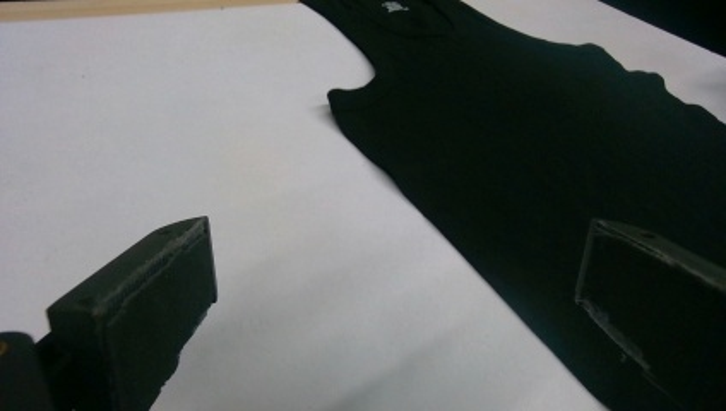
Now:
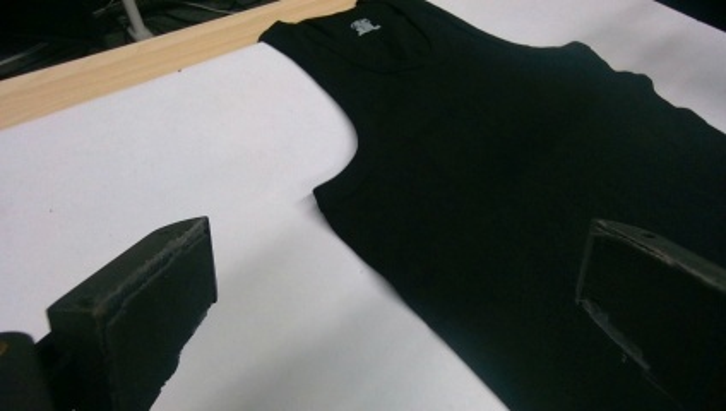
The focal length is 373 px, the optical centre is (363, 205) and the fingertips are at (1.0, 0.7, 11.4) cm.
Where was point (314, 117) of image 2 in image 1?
[337, 54]
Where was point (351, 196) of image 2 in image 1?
[364, 108]
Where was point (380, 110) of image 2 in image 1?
[400, 58]
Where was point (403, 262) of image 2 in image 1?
[405, 164]
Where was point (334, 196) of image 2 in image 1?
[348, 104]
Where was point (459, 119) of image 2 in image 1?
[473, 76]
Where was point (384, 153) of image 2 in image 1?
[398, 86]
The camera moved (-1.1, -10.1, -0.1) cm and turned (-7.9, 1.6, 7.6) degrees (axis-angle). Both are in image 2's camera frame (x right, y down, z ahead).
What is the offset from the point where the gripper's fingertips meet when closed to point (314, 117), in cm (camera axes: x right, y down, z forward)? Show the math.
Match in image 1: (337, 54)
Lens distortion: small
Without the rotation = (337, 54) rotated by (7.9, -1.6, -7.6) degrees = (300, -4)
Disparity in y = -4 − 117 = -121 px
Pixels from centre = -4 − 205 = -209 px
Depth = (focal length × move down − pixels from centre × move ahead) / disparity = (373 × (-10.1) − (-209) × (-0.1)) / (-121) = (-3767.3 − 20.9) / (-121) = -3788.2 / (-121) = 31.3 cm
Right of the camera = (x − centre x) × depth / focal length = (314 − 363) × 31.3 / 373 = -4.1 cm
Down from the camera = (y − centre y) × depth / focal length = (117 − 205) × 31.3 / 373 = -7.4 cm
From the fingertips = (right, down, depth) − fingertips = (-4.1, -7.4, 31.3) − (1.0, 0.7, 11.4) = (-5.1, -8.1, 19.9) cm
Would closing now pinch that exact spot? no
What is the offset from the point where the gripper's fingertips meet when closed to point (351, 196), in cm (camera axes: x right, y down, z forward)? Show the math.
Match in image 1: (364, 108)
Lens distortion: small
Without the rotation = (364, 108) rotated by (7.9, -1.6, -7.6) degrees = (336, 52)
Disparity in y = 52 − 196 = -144 px
Pixels from centre = 52 − 205 = -153 px
Depth = (focal length × move down − pixels from centre × move ahead) / disparity = (373 × (-10.1) − (-153) × (-0.1)) / (-144) = (-3767.3 − 15.3) / (-144) = -3782.6 / (-144) = 26.3 cm
Right of the camera = (x − centre x) × depth / focal length = (351 − 363) × 26.3 / 373 = -0.8 cm
Down from the camera = (y − centre y) × depth / focal length = (196 − 205) × 26.3 / 373 = -0.6 cm
From the fingertips = (right, down, depth) − fingertips = (-0.8, -0.6, 26.3) − (1.0, 0.7, 11.4) = (-1.8, -1.3, 14.9) cm
Would closing now pinch that exact spot? no
